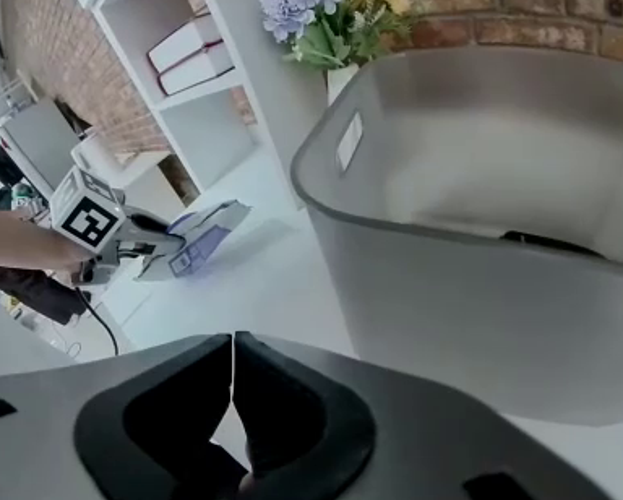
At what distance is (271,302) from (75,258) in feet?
0.93

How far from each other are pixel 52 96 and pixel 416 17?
2749 millimetres

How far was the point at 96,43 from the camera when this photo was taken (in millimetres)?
583

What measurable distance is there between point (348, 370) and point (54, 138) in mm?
2604

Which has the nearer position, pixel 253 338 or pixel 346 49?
pixel 253 338

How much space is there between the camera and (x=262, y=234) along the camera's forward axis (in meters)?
0.43

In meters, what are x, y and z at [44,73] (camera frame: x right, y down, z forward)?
(-2.062, -1.417, 0.888)

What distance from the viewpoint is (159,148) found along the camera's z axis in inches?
42.16

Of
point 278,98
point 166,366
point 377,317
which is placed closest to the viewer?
point 166,366

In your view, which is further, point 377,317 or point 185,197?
point 185,197

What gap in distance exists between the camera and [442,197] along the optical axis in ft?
1.14

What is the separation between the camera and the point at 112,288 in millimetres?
418

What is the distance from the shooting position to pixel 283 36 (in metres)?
0.24

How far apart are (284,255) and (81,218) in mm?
294

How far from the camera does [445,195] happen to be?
1.123ft

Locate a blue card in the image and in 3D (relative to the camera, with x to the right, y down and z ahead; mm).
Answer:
[210,237], at (-154, -16, 356)

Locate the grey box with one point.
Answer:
[524, 223]

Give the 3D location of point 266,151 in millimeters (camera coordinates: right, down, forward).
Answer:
(-110, -260, 615)

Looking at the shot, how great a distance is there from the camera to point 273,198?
489 millimetres
